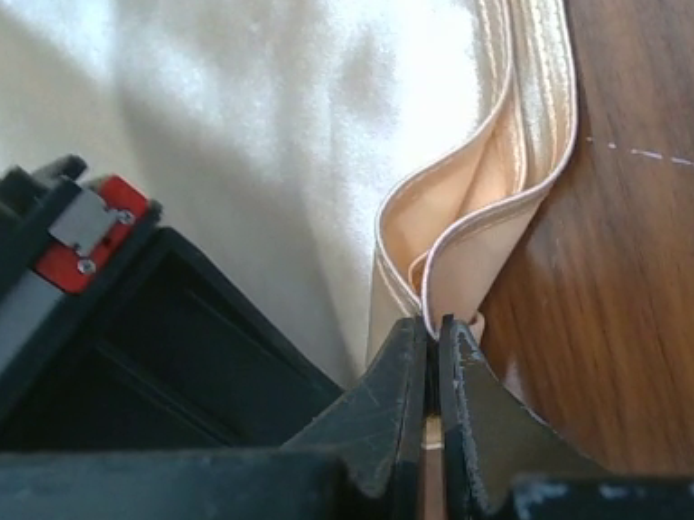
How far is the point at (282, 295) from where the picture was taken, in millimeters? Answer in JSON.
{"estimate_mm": 199}
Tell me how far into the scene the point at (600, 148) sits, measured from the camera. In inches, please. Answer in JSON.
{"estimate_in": 6.1}
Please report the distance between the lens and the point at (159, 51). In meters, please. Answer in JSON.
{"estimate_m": 0.209}
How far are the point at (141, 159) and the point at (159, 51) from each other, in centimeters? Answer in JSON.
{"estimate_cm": 3.2}
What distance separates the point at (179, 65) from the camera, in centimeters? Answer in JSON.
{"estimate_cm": 20.7}
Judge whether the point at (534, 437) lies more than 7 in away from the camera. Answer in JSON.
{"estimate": false}
